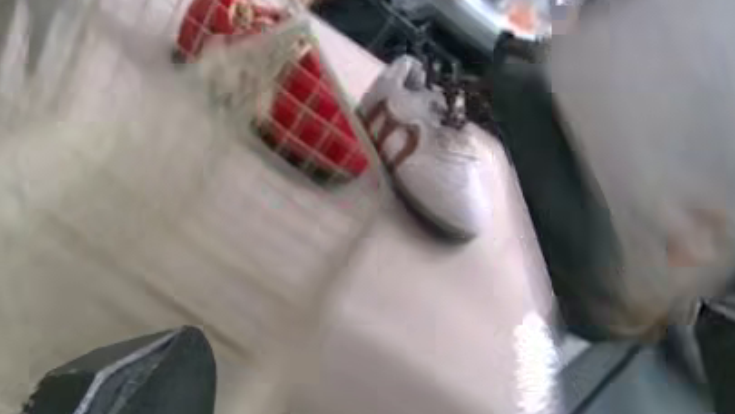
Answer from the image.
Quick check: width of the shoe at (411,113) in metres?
0.068 m.
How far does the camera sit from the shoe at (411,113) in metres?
0.513 m.
